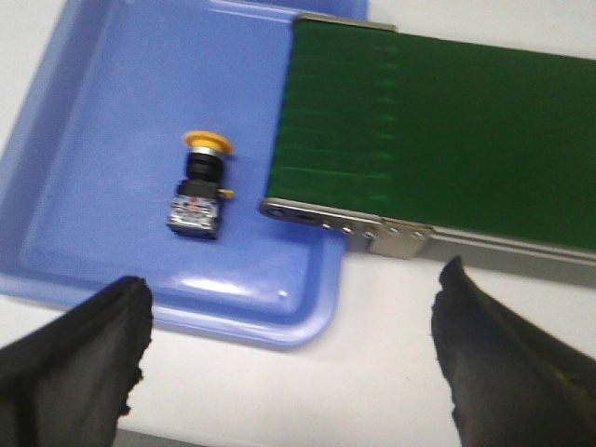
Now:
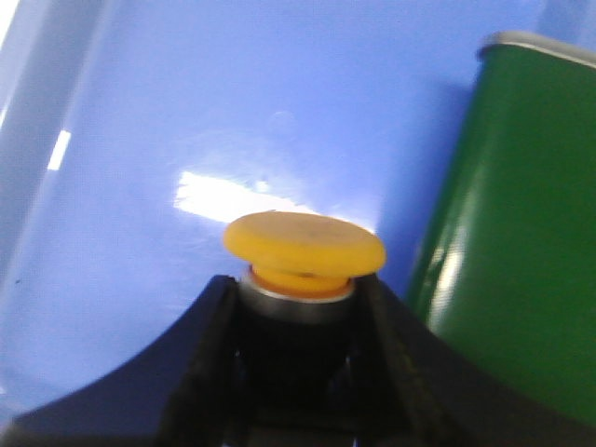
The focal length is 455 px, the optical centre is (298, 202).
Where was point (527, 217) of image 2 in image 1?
[327, 91]
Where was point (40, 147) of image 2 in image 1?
[66, 120]
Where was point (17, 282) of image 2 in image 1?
[47, 200]
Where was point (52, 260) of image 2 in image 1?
[71, 185]
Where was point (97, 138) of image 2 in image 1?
[100, 116]
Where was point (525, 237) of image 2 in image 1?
[328, 100]
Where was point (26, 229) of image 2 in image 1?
[55, 168]
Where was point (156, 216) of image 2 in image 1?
[137, 154]
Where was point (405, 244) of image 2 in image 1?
hidden
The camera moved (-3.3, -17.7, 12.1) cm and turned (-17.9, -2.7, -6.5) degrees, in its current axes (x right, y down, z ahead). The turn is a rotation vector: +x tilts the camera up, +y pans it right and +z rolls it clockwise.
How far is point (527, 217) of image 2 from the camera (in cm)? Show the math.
In image 1: (327, 91)
Lens distortion: small
Without the rotation = (327, 91) rotated by (17.9, 2.7, 6.5) degrees = (377, -73)
Disparity in y = -73 - 217 = -290 px
Pixels from centre = -73 - 202 = -275 px
Depth = (focal length · move down - pixels from centre · move ahead) / disparity = (455 · (-17.7) - (-275) · 12.1) / (-290) = (-8053.5 - (-3327.5)) / (-290) = -4726 / (-290) = 16.3 cm
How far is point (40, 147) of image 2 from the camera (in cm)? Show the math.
In image 1: (66, 120)
Lens distortion: small
Without the rotation = (66, 120) rotated by (17.9, 2.7, 6.5) degrees = (86, -66)
Disparity in y = -66 - 147 = -213 px
Pixels from centre = -66 - 202 = -268 px
Depth = (focal length · move down - pixels from centre · move ahead) / disparity = (455 · (-17.7) - (-268) · 12.1) / (-213) = (-8053.5 - (-3242.8)) / (-213) = -4810.7 / (-213) = 22.6 cm
